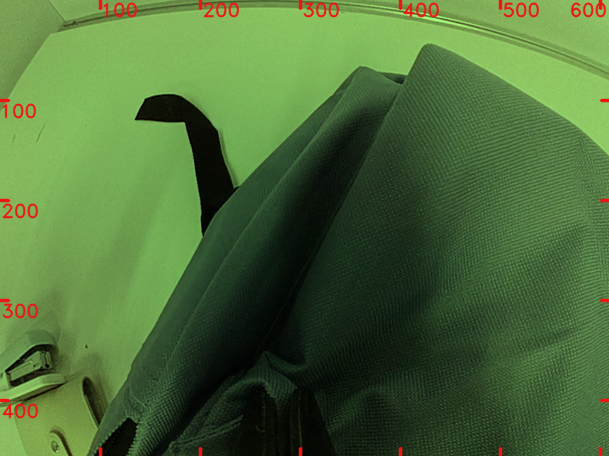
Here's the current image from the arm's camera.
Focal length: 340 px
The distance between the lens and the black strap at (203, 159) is 261 mm.
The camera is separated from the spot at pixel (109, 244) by 250 mm.
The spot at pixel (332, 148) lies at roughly 141 mm from the camera.
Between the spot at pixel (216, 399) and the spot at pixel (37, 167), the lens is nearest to the spot at pixel (216, 399).
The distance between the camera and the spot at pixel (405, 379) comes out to 122 mm.
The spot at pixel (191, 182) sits 257 mm from the camera.
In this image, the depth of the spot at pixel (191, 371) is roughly 98 mm.
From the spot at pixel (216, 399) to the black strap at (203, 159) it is 201 mm.
